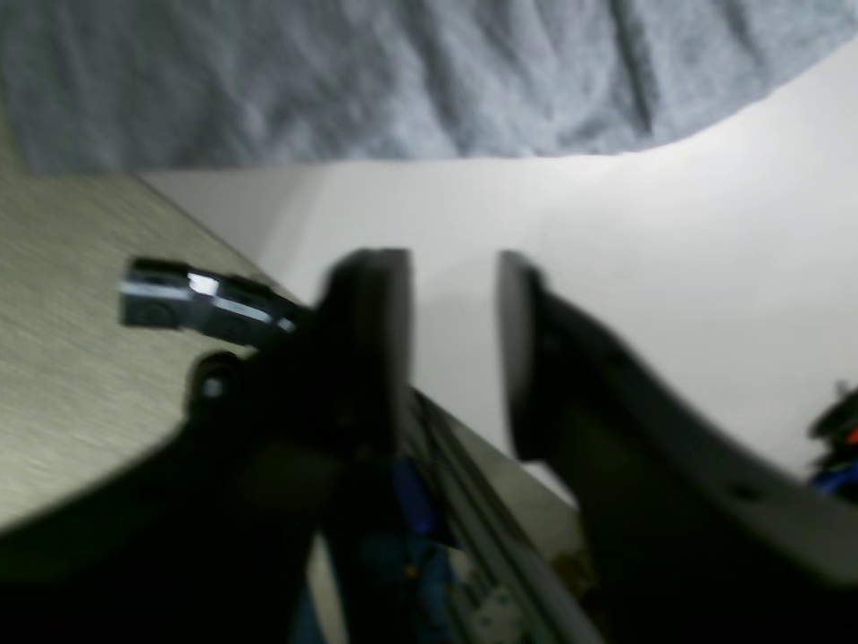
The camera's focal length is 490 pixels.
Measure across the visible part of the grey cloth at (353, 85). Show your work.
Actual size ~ 32.5 cm
Edges: (3, 85), (775, 85)
Apparent size = 775 - 3 = 772 px
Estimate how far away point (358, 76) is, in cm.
17.3
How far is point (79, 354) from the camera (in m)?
0.84
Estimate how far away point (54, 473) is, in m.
0.92
